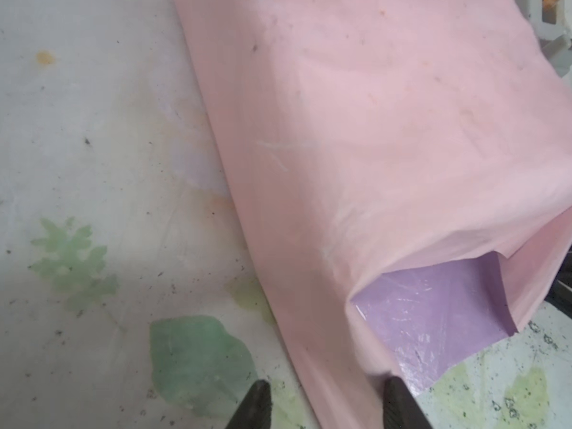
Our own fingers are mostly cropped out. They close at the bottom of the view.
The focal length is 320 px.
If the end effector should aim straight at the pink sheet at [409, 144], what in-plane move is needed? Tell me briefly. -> Slide 0.9 inches to the right and 2.5 inches up.
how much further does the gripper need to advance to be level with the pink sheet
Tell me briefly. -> 1.1 inches.
